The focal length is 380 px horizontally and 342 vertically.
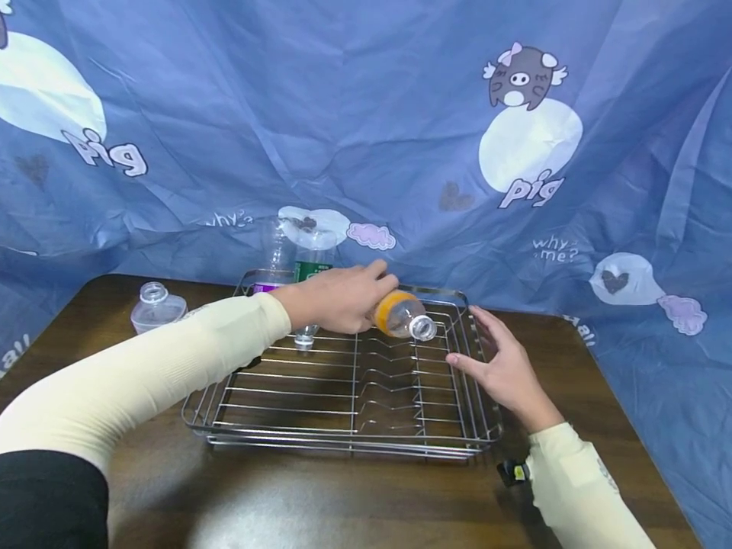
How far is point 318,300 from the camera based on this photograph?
43.7 centimetres

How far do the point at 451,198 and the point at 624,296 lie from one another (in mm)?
358

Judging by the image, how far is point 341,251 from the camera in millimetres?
700

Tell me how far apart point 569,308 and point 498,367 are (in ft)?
1.47

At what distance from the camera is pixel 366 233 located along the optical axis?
67.6 centimetres

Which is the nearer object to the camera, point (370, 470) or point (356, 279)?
point (356, 279)

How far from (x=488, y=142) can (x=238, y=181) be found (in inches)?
14.00

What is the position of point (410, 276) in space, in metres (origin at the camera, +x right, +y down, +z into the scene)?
(0.084, 0.004, 0.730)

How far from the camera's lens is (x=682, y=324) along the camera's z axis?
58.2cm

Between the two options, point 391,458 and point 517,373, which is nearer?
point 517,373

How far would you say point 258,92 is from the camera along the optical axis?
418 millimetres

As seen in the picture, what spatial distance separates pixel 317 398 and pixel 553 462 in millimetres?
328

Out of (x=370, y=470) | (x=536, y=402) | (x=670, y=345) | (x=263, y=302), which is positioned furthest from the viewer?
(x=670, y=345)

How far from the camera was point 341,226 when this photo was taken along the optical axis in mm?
667

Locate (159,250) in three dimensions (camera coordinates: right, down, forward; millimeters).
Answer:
(-379, -50, 711)

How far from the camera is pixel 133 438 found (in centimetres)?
52.4

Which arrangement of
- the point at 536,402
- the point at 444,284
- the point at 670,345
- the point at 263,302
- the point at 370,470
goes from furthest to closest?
the point at 444,284, the point at 670,345, the point at 370,470, the point at 536,402, the point at 263,302

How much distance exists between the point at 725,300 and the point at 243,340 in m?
0.62

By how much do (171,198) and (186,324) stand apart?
1.022 feet

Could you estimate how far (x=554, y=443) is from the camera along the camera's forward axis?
1.367ft

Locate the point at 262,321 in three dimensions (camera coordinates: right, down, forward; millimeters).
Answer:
(-102, 51, 378)

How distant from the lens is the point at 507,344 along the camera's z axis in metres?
0.48

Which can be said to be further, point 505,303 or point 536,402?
point 505,303
